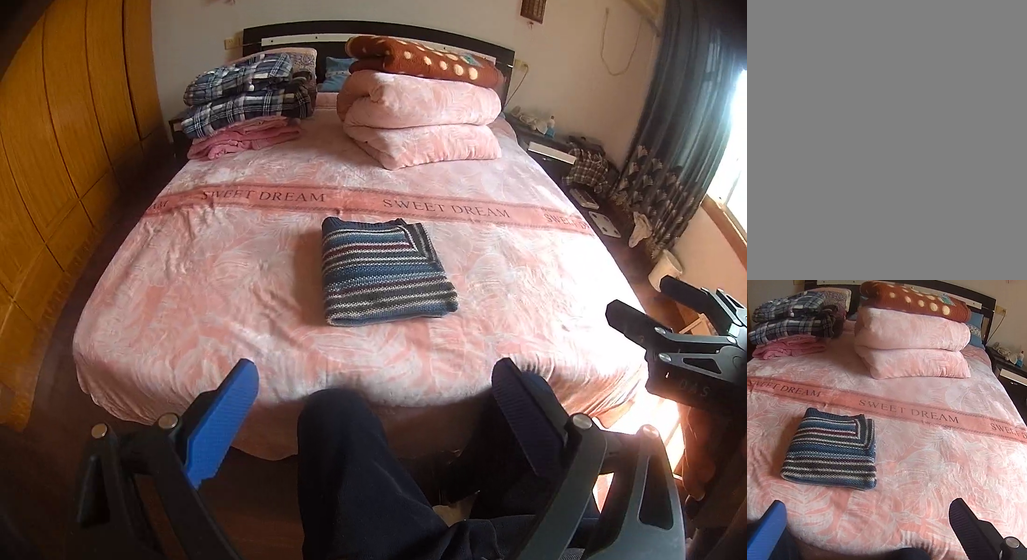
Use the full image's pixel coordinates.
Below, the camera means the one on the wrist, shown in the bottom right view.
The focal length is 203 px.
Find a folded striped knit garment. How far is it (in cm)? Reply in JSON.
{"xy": [833, 453], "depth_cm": 54.3}
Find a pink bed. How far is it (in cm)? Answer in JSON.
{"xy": [934, 481], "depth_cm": 56.7}
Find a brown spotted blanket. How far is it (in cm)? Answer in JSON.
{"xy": [912, 301], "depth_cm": 76.3}
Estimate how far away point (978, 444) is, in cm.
70.2
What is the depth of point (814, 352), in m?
1.159
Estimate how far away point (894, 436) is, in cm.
69.2
